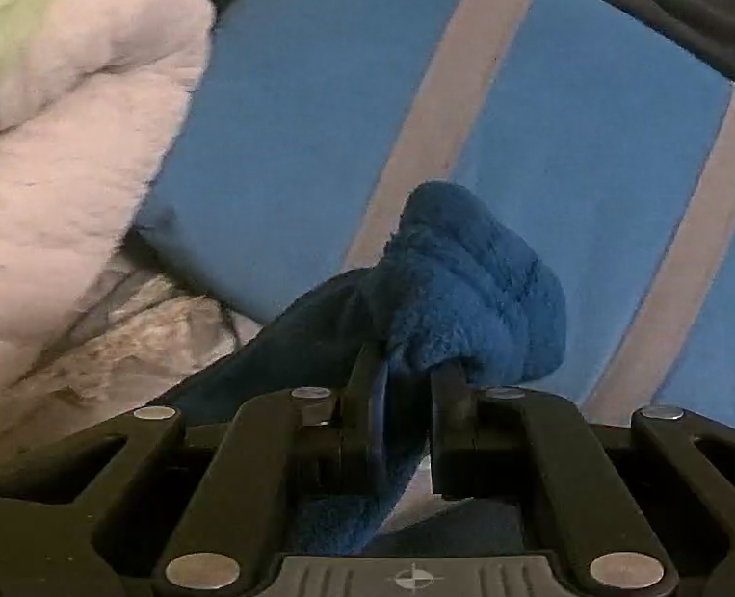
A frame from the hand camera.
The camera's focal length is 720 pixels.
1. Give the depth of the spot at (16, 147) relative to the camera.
35.1 cm
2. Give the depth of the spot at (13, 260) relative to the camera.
35.6 cm
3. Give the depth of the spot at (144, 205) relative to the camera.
46.9 cm
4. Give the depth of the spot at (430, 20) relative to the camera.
44.7 cm
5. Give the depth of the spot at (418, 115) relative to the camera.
45.1 cm
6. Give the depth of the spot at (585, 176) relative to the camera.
44.9 cm
